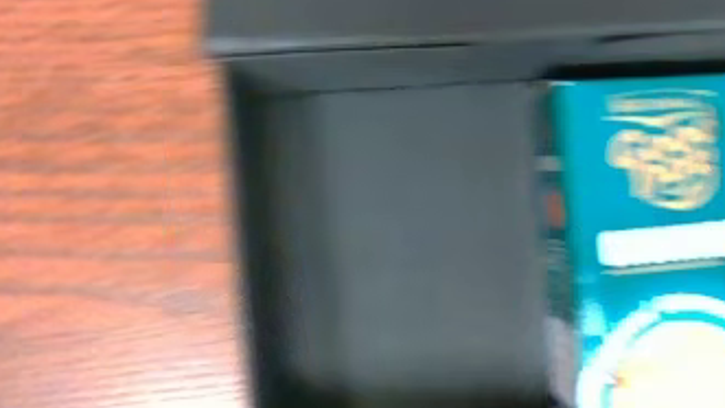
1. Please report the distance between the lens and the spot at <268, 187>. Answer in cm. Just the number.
28.9
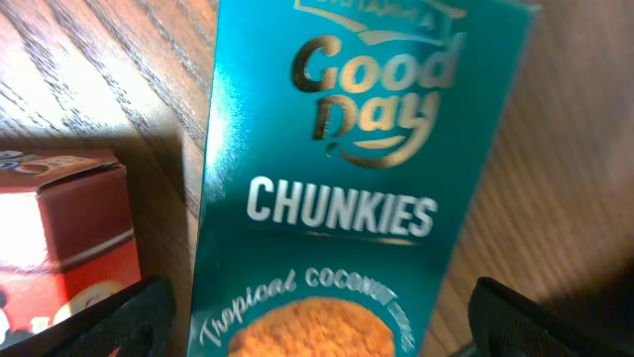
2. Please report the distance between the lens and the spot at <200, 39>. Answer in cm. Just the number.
10.8
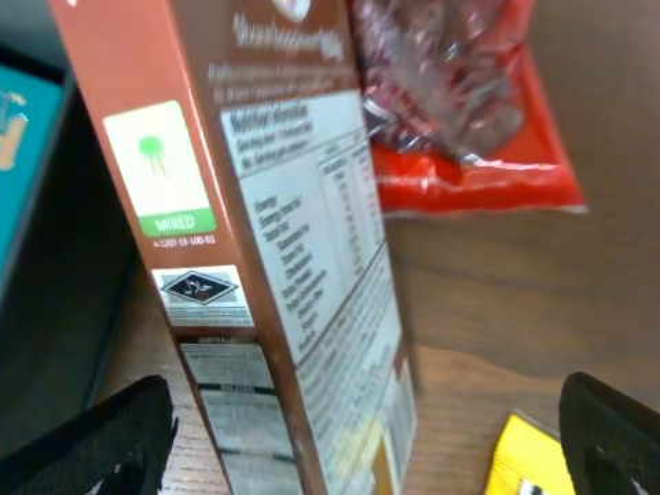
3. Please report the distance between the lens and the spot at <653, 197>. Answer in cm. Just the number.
20.0
